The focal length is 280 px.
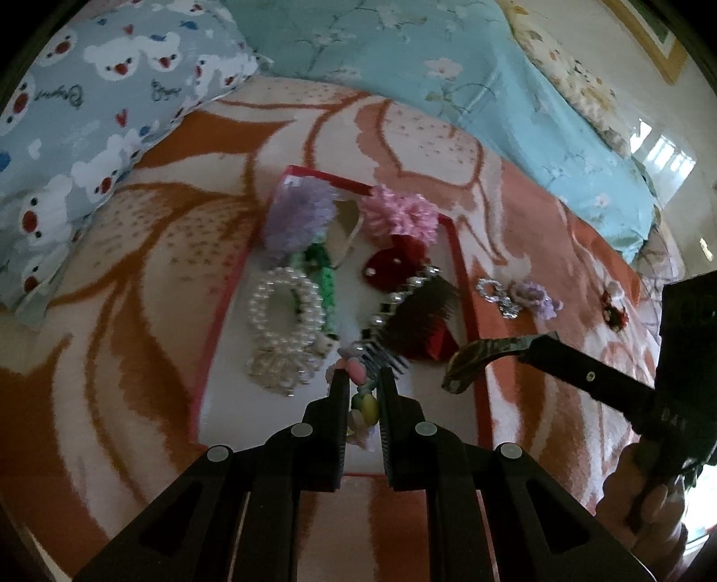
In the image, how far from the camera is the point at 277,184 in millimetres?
286

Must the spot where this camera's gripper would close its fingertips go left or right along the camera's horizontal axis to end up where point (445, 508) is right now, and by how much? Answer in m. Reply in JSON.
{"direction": "right", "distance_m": 0.019}

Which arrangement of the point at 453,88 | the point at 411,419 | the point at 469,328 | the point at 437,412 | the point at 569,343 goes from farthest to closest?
the point at 453,88 > the point at 569,343 > the point at 469,328 > the point at 437,412 > the point at 411,419

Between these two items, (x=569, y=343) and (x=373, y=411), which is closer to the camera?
(x=373, y=411)

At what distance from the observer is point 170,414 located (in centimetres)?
13.7

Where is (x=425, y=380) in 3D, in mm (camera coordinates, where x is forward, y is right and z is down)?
(221, 53, 61)

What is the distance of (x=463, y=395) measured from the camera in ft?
0.71

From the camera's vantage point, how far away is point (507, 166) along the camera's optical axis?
444 mm

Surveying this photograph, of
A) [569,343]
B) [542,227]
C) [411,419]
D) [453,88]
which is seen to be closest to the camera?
[411,419]

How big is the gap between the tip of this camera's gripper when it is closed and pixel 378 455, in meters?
0.09

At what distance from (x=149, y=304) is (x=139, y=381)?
0.06m

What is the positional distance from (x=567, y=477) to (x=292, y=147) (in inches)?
20.92

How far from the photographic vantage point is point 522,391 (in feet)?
0.90

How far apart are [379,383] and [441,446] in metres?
0.04

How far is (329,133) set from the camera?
0.35 meters

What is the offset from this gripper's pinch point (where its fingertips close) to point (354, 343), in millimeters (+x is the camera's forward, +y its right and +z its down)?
(80, -5, -7)

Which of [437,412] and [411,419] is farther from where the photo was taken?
[437,412]

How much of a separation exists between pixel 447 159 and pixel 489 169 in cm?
9.1

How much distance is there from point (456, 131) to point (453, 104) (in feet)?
0.21

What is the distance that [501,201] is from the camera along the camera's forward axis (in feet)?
1.49

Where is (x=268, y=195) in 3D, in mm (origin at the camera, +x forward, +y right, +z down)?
(273, -102, -122)

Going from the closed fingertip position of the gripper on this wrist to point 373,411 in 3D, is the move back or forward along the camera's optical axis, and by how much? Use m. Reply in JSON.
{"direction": "back", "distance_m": 0.025}

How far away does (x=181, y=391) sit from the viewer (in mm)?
149

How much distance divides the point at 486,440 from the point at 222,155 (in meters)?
0.41

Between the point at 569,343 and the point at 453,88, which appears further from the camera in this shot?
the point at 453,88

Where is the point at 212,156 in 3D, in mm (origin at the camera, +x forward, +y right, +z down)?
(270, -185, -186)

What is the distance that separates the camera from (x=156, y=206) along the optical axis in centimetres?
21.1
